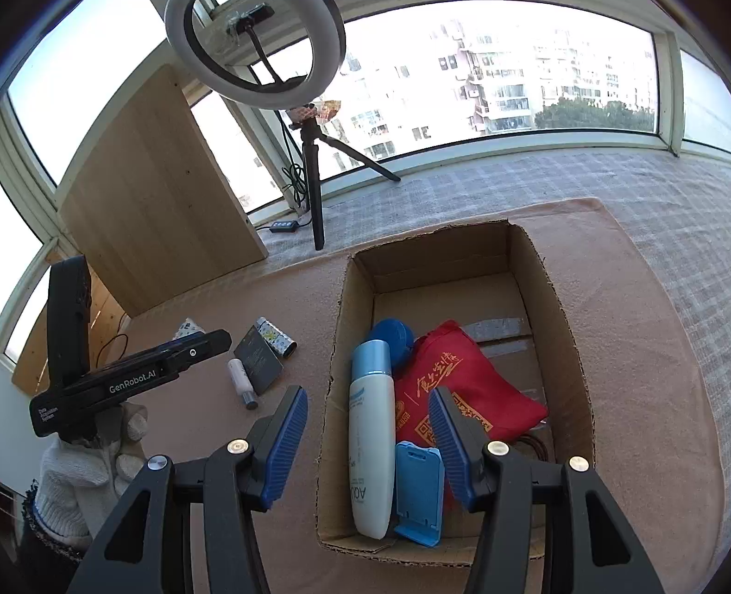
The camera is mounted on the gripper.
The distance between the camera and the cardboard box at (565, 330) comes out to 15.8 cm.
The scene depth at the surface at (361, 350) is 21.5 cm.
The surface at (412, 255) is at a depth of 27.9 cm.
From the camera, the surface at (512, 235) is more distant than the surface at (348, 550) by 12.1 cm.
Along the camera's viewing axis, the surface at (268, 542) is 18.1 cm out.
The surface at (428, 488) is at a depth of 14.4 cm.
